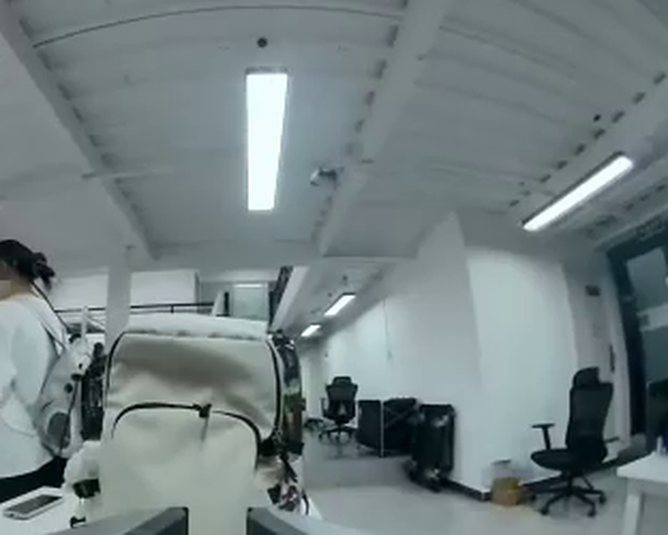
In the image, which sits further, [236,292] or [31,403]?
[236,292]

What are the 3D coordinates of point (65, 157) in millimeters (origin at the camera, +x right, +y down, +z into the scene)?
(-1953, -1002, 1951)

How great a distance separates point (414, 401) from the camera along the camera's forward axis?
381.7 centimetres

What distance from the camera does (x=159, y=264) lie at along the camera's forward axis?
11.452 ft

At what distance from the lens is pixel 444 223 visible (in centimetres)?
383.0

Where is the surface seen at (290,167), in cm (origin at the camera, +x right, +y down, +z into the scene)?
(-34.3, -85.8, 282.1)

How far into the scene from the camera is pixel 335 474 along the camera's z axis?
3355mm

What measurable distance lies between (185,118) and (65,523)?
2.38m

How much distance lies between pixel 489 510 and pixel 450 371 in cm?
143.1

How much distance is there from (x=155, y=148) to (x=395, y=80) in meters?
1.72

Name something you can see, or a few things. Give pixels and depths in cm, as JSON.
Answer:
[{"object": "backpack", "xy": [183, 431], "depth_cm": 38.7}]

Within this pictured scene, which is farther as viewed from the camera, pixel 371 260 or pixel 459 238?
pixel 371 260

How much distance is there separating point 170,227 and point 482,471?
4.05 m

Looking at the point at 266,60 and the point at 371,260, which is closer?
the point at 266,60

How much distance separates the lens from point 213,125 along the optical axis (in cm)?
219.7

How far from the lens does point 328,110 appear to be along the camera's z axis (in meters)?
2.31

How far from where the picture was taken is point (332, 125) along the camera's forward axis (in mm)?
2445

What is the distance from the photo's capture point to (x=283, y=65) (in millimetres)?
1903
